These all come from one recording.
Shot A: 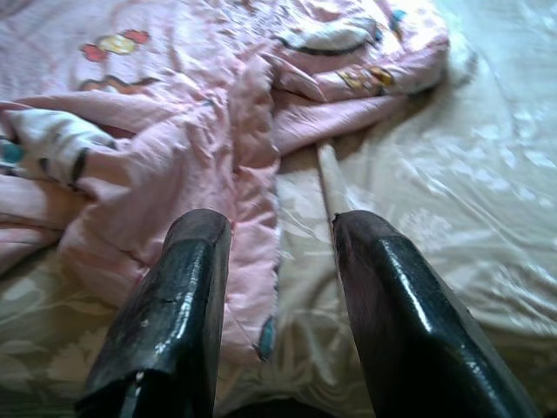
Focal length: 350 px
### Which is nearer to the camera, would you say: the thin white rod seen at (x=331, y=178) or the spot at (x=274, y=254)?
the spot at (x=274, y=254)

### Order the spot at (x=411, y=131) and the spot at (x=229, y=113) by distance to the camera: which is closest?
the spot at (x=229, y=113)

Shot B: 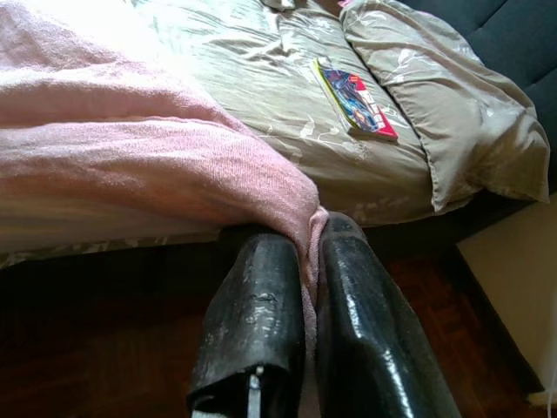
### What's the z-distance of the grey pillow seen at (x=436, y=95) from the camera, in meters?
0.826 meters

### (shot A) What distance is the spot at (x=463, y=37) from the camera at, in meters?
0.657 meters

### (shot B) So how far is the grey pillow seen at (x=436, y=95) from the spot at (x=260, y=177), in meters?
0.875 meters

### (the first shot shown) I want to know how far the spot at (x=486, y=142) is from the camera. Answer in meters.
0.486 meters

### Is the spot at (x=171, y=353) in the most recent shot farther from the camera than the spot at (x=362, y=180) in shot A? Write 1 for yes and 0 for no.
1

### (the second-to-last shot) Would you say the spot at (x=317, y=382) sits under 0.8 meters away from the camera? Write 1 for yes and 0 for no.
1

